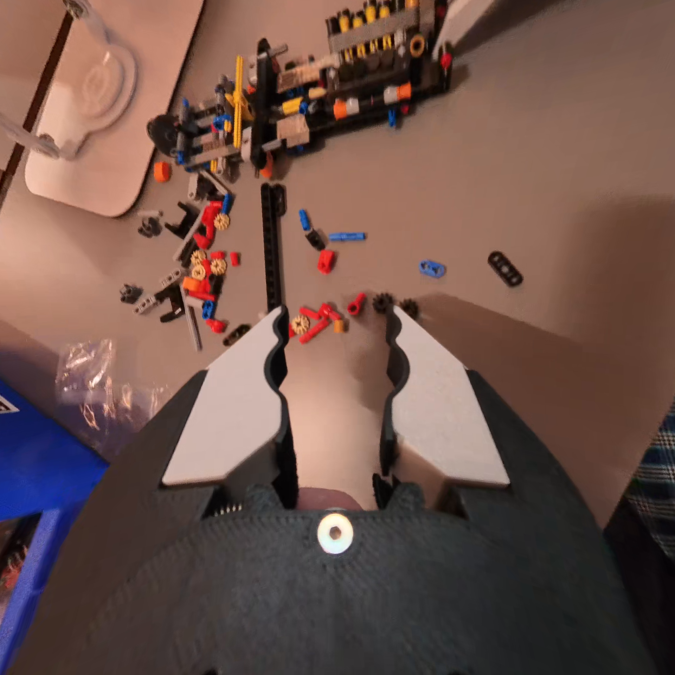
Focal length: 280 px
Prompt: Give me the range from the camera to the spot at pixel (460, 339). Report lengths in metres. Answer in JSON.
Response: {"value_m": 0.168}

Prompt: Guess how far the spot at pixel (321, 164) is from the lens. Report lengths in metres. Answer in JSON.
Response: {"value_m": 0.203}

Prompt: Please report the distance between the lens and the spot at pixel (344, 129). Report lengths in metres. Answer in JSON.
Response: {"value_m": 0.200}

